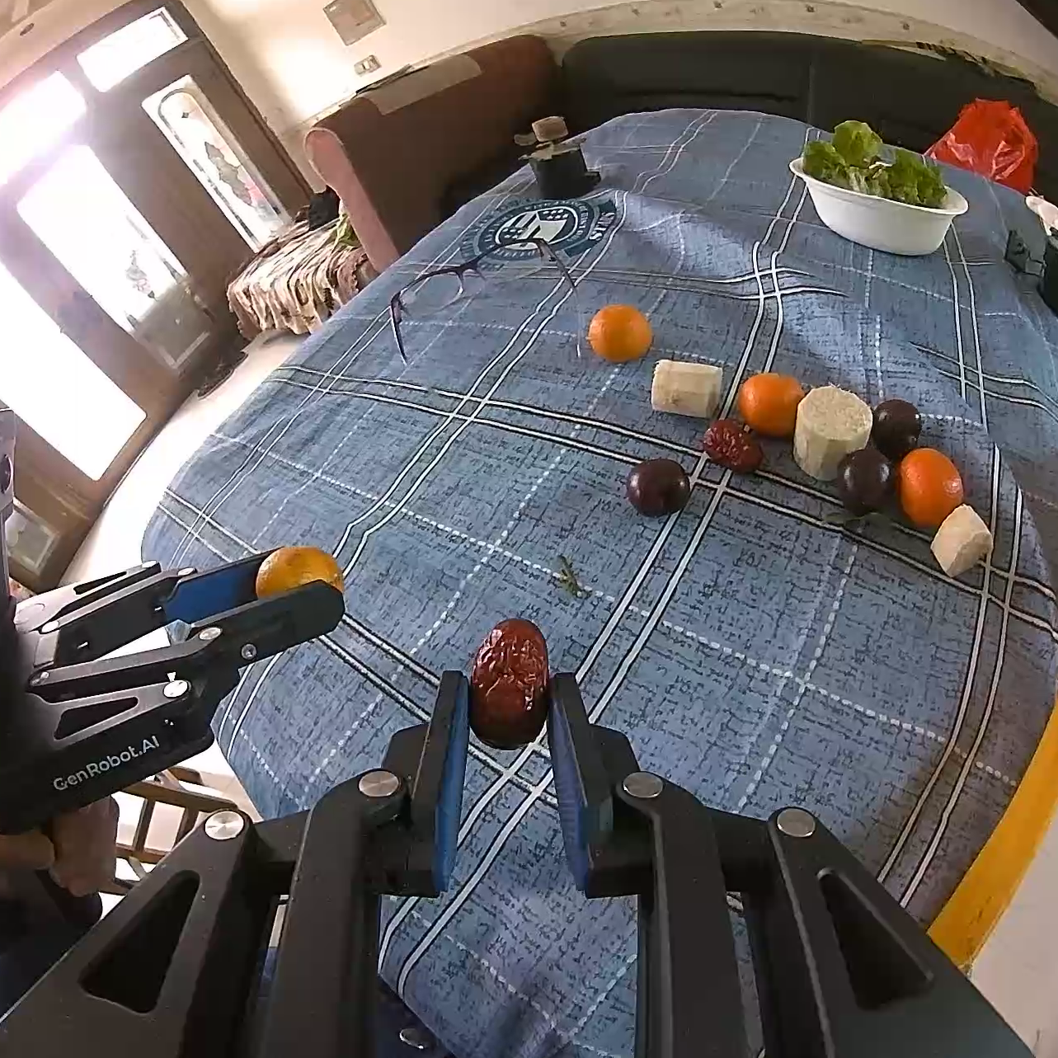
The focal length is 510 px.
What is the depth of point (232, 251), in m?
2.41
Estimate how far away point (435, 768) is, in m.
0.08
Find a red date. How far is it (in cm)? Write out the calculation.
Position in the image: (510, 669)
Endpoints: (507, 749), (510, 619)
Apparent size = √((510 - 507)² + (749 - 619)²) = 130 px
True size ≈ 3.2 cm
Distance = focal length · true size / apparent size = 510 · 3.2 / 130 = 12.6 cm
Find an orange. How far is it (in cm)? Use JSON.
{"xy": [621, 330], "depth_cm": 26.5}
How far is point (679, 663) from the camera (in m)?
0.19
